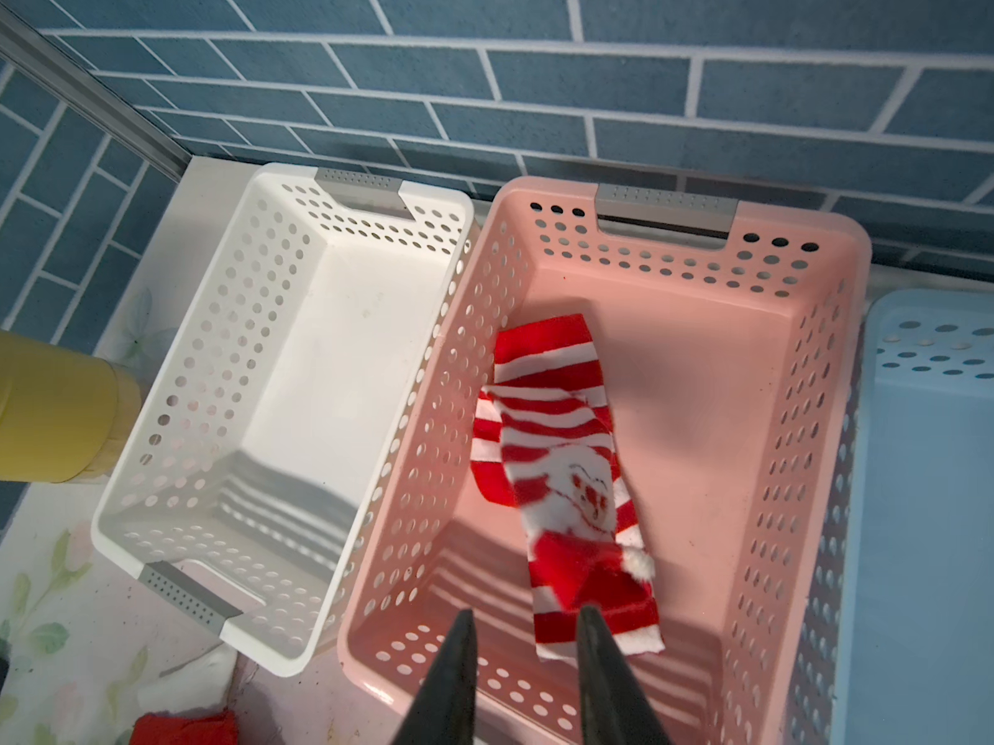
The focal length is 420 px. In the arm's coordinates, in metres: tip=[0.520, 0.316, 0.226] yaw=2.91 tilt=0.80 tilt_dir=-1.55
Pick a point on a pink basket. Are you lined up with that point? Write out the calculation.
Pink basket: pixel (849, 321)
Where the gripper would land if it went straight down: (585, 566)
Gap right in the image ≈ 0.141 m
Gap up in the image ≈ 0.115 m
Image right, in the arm's axes = (cos(yaw), sin(yaw)) = (cos(2.91), sin(2.91)) = (-0.973, 0.230)
Image up, in the arm's axes = (-sin(yaw), cos(yaw)) = (-0.230, -0.973)
Move = gap right × image right + gap up × image up = 0.141 × (-0.973, 0.230) + 0.115 × (-0.230, -0.973) = (-0.164, -0.079) m
Goal = tip + move = (0.520, 0.316) + (-0.164, -0.079) = (0.356, 0.237) m
Distance to move = √((-0.164)² + (-0.079)²) = 0.182 m
Lined up (within 0.02 m)? 0.182 ≥ 0.02, so no
